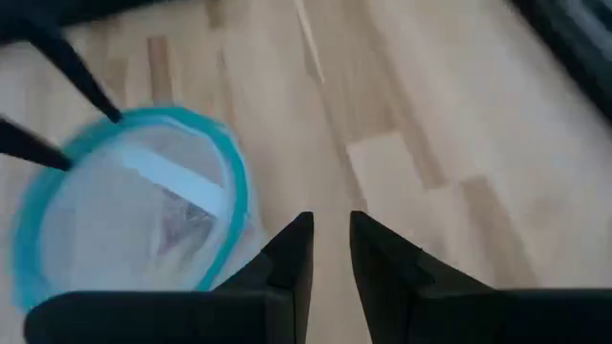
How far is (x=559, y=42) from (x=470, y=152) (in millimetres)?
118

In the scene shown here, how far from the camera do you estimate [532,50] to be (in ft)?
0.795

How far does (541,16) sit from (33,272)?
1.211ft

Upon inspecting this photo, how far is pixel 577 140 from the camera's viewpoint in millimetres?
210

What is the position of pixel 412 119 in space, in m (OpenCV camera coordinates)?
(0.080, -0.040, 0.231)

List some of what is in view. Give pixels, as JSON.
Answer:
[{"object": "tub", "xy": [129, 206]}]

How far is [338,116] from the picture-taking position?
241mm

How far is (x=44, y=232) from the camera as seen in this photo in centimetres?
14.2

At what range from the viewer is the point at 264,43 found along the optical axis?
0.917 feet

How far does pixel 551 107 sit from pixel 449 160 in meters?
0.086

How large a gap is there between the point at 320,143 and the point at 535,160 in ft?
0.482

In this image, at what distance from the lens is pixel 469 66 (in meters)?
0.244

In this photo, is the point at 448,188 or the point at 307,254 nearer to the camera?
the point at 307,254

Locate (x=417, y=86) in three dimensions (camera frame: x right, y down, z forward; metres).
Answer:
(0.088, -0.069, 0.242)

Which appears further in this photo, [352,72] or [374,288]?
[352,72]

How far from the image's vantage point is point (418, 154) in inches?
8.67

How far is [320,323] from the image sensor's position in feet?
0.610

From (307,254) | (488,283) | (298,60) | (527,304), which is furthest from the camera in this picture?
(298,60)
